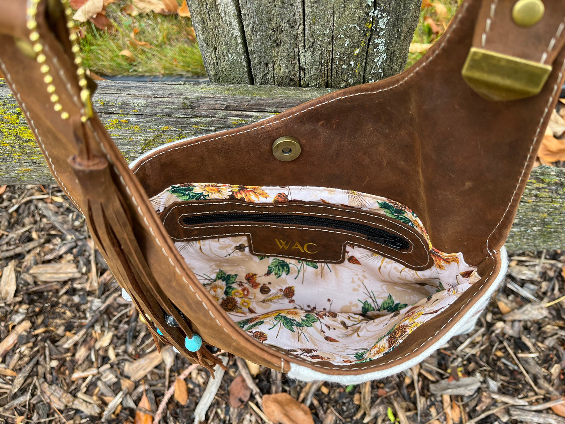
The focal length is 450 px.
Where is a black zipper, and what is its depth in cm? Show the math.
Pixel: (304, 221)
Opposite edges: (182, 218), (406, 240)
Size in pixels = √((406 − 182)² + (240 − 218)²) = 225 px
Actual size ≈ 17.5 cm
Depth = focal length × actual size / size in pixels = 450 × 17.5 / 225 = 35.0 cm
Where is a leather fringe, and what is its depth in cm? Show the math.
Pixel: (130, 256)
Opposite edges: (76, 159), (213, 372)
Size in pixels = √((213 − 76)² + (372 − 159)²) = 253 px
Actual size ≈ 12.7 cm
Depth = focal length × actual size / size in pixels = 450 × 12.7 / 253 = 22.6 cm
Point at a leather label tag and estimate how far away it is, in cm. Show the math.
Pixel: (296, 229)
Opposite edges: (163, 216), (425, 243)
Size in pixels = √((425 − 163)² + (243 − 216)²) = 263 px
Actual size ≈ 20.7 cm
Depth = focal length × actual size / size in pixels = 450 × 20.7 / 263 = 35.4 cm
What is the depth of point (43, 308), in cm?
46.6
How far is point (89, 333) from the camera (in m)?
0.454
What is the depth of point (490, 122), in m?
0.228
